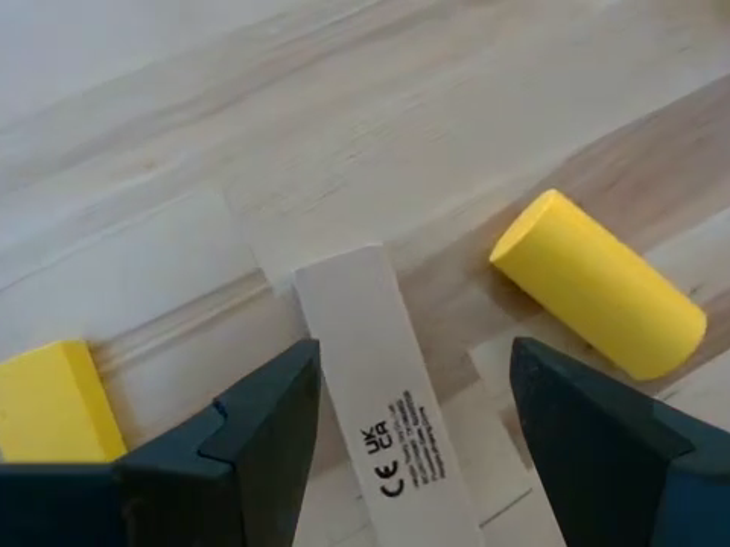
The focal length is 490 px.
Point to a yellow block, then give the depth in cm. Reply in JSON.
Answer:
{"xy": [40, 403], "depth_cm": 13.4}

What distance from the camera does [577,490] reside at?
0.255 feet

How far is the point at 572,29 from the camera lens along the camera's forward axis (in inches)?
6.89

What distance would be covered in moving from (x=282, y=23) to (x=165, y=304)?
0.100 meters

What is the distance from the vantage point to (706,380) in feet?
0.543

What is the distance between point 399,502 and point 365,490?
1.1cm

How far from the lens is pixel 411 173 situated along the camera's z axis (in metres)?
0.164

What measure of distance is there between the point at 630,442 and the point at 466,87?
13.6 centimetres

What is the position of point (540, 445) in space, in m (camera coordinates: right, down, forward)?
(0.033, 0.032, 0.090)

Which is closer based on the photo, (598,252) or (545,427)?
(545,427)

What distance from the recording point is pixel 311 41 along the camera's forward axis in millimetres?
166

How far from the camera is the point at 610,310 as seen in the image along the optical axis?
14.0cm

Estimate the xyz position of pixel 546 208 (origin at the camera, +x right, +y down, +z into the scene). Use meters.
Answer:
(0.053, -0.019, 0.142)

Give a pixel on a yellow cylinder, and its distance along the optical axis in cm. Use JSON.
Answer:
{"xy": [599, 286], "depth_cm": 14.0}

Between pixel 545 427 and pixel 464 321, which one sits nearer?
pixel 545 427

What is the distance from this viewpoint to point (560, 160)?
169 millimetres

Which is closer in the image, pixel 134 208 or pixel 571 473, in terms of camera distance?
pixel 571 473

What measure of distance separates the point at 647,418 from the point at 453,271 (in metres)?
0.098

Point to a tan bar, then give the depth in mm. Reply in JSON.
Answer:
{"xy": [377, 398], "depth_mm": 155}

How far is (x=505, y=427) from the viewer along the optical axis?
15.8 cm
